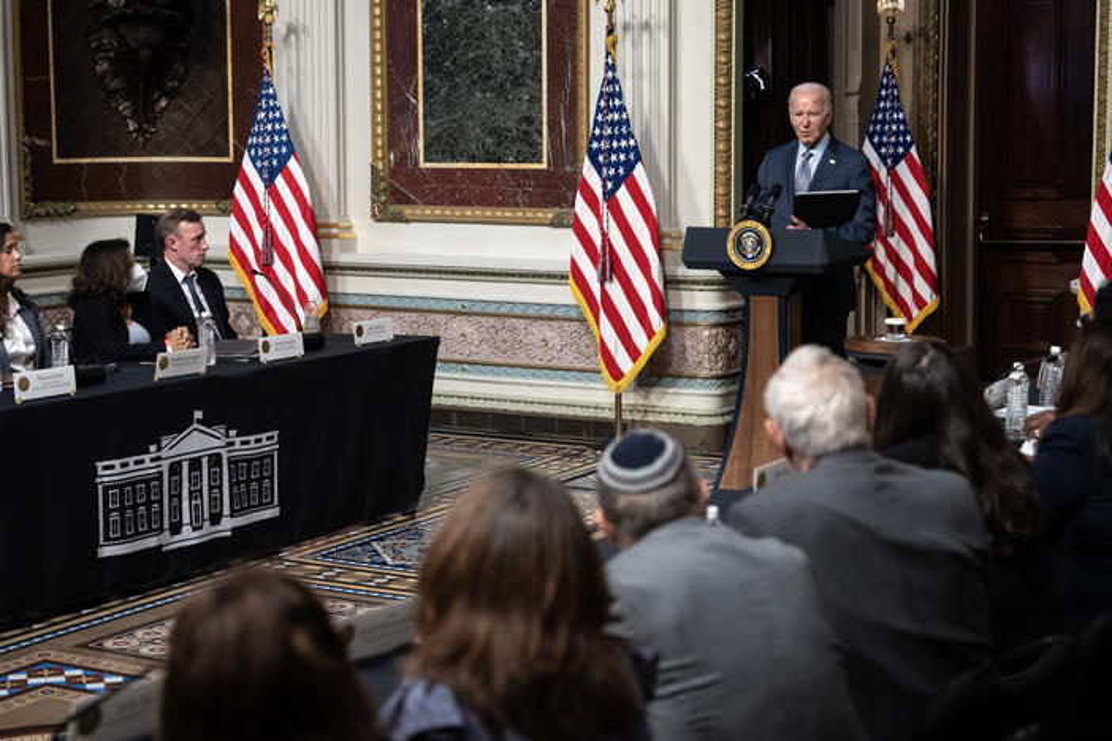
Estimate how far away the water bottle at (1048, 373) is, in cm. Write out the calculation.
Edge pixels: (1056, 345), (1044, 407)
Actual size ≈ 20.3 cm
Size in pixels = √((1056 − 1044)² + (407 − 345)²) = 63 px
Focal length ≈ 1610 px
Depth = focal length × actual size ÷ size in pixels = 1610 × 20.3 ÷ 63 = 518.8 cm
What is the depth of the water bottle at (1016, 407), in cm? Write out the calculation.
Edge pixels: (1019, 361), (1014, 442)
Actual size ≈ 24.2 cm
Size in pixels = √((1019 − 1014)² + (442 − 361)²) = 81 px
Depth = focal length × actual size ÷ size in pixels = 1610 × 24.2 ÷ 81 = 481.0 cm
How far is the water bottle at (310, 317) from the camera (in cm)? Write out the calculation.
Edge pixels: (310, 300), (312, 334)
Actual size ≈ 15.0 cm
Size in pixels = √((312 − 310)² + (334 − 300)²) = 34 px
Depth = focal length × actual size ÷ size in pixels = 1610 × 15.0 ÷ 34 = 710.3 cm
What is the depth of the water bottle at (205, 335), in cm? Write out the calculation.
Edge pixels: (206, 311), (208, 366)
Actual size ≈ 22.2 cm
Size in pixels = √((208 − 206)² + (366 − 311)²) = 55 px
Depth = focal length × actual size ÷ size in pixels = 1610 × 22.2 ÷ 55 = 649.9 cm
